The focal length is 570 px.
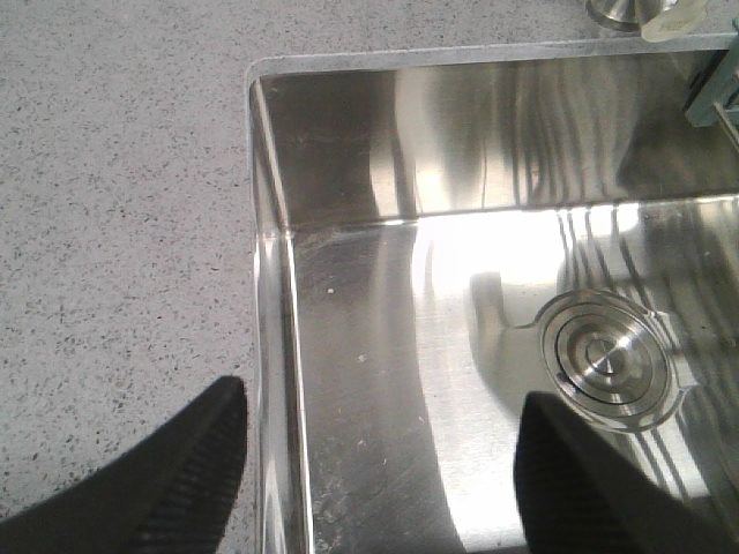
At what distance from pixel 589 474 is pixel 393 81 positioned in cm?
36.4

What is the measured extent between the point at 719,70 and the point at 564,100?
4.82 inches

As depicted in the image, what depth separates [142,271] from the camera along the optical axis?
29.9 cm

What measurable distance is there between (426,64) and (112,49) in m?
0.21

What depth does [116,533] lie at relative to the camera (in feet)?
0.22

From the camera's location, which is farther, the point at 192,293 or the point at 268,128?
the point at 268,128

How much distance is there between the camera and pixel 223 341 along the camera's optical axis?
0.28 m

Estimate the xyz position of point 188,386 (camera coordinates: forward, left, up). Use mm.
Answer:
(268, 77, -64)

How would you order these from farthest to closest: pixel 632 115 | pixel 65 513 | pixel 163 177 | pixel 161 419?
pixel 632 115
pixel 163 177
pixel 161 419
pixel 65 513

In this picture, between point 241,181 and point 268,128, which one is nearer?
point 241,181

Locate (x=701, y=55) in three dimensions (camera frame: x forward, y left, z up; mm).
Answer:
(443, -269, 150)

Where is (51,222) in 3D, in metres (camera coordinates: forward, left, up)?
(0.312, 0.164, 0.015)

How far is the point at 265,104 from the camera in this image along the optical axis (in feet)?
1.35

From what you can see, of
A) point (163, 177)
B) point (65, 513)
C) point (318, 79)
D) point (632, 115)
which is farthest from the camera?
point (632, 115)

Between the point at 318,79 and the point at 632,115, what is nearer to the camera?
the point at 318,79

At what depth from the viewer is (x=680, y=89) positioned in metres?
0.46

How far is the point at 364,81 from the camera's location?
410 millimetres

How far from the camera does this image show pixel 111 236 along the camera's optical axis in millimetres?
309

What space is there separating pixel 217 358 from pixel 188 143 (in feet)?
0.46

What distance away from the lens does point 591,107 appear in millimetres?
457

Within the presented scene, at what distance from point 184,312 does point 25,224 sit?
0.340 ft

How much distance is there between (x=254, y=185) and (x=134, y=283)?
80mm

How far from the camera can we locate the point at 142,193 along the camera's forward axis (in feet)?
1.07
